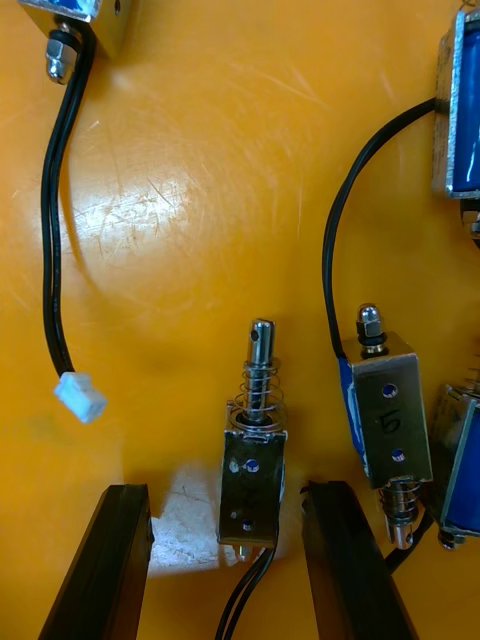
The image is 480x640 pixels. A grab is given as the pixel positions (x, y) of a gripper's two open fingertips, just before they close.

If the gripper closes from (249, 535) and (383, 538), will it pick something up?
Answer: No

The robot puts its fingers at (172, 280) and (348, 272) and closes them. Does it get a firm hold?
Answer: No

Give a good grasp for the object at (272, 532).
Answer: [[195, 465], [309, 478]]

